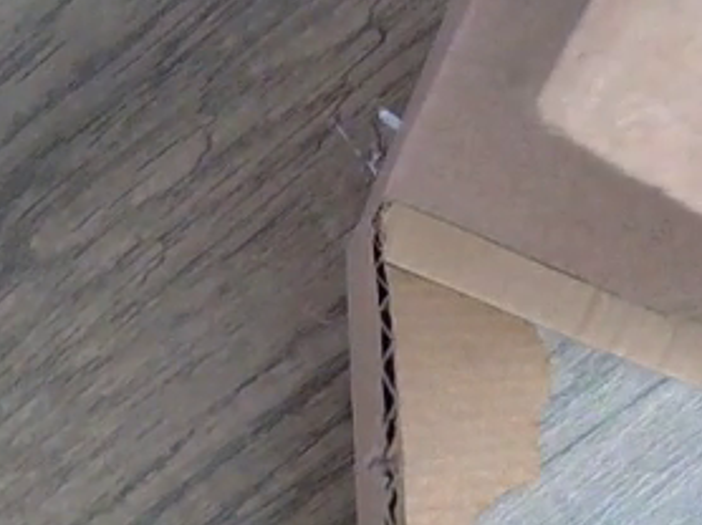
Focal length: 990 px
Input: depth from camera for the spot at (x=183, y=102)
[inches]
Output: roughly 8.8 inches
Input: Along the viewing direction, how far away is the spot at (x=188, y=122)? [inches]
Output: roughly 8.8 inches
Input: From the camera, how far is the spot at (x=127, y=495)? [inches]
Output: roughly 8.9 inches
